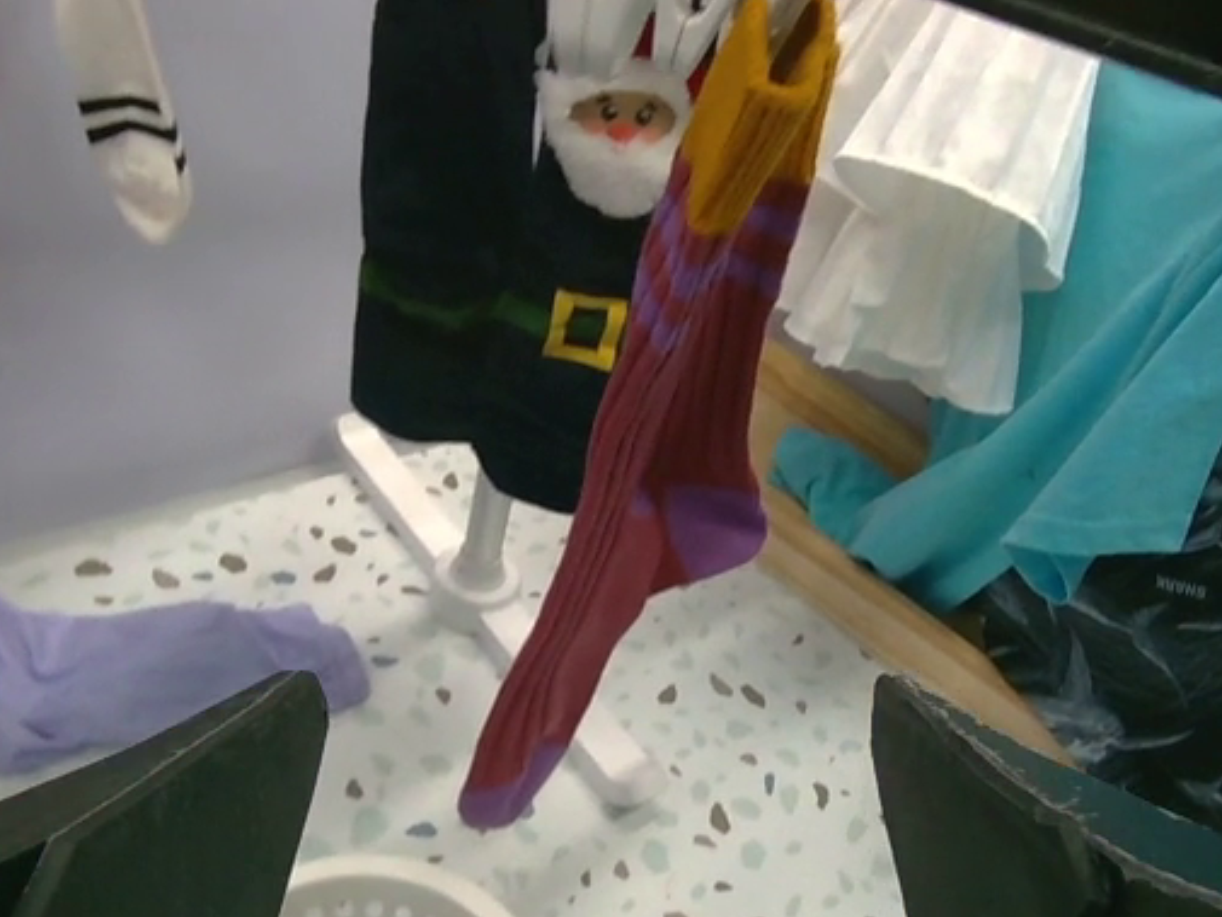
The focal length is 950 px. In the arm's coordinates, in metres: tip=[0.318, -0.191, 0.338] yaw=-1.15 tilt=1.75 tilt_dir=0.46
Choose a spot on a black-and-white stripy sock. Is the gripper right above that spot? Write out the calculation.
Black-and-white stripy sock: pixel (102, 25)
Going straight down, the gripper lands: below the picture
Error right in the picture ≈ -0.231 m
Error up in the picture ≈ 0.368 m
Picture right, in the arm's axes = (cos(yaw), sin(yaw)) = (cos(-1.15), sin(-1.15)) = (0.408, -0.913)
Picture up, in the arm's axes = (-sin(yaw), cos(yaw)) = (0.913, 0.408)
Move = error right · picture right + error up · picture up = -0.231 · (0.408, -0.913) + 0.368 · (0.913, 0.408) = (0.242, 0.361) m
New position = tip + move = (0.318, -0.191) + (0.242, 0.361) = (0.560, 0.170) m
Length of the move = √(0.242² + 0.361²) = 0.435 m
Lined up (within 0.02 m)? 0.435 ≥ 0.02, so no
